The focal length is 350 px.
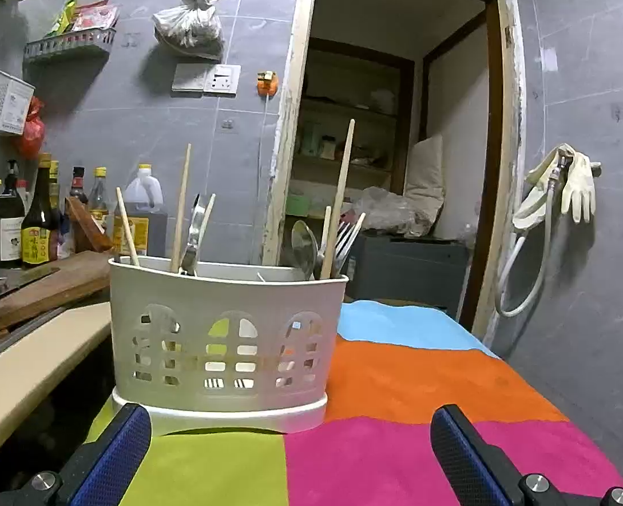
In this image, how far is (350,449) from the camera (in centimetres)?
24.1

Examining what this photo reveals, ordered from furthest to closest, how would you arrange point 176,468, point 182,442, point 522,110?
point 522,110
point 182,442
point 176,468

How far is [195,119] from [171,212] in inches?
9.92

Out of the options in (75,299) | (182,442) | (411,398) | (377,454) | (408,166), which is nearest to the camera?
(182,442)

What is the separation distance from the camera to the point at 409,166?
1994 mm

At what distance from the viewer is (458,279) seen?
4.670 feet

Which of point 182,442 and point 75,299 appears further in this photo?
point 75,299

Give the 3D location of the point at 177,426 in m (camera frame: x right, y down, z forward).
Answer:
(-0.100, 0.127, 0.225)

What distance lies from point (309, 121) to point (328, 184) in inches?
16.95

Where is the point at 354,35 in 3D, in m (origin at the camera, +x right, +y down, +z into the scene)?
(0.309, -1.473, 2.024)

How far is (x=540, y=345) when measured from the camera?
2.918 ft

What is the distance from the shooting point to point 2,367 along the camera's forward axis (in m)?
0.234

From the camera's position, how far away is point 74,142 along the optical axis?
779mm

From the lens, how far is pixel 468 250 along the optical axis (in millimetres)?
1410

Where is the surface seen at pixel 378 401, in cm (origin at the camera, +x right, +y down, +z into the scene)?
(7.0, 14.8, 32.7)

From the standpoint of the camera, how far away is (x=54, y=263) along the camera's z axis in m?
0.572

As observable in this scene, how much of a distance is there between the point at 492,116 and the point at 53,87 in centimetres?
140.2

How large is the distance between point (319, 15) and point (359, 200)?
145.4 centimetres

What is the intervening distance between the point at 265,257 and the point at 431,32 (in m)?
1.936

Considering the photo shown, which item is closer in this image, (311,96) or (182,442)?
(182,442)

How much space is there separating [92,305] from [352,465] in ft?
1.456

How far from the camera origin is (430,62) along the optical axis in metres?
1.940

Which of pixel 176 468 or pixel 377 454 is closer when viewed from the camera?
pixel 176 468
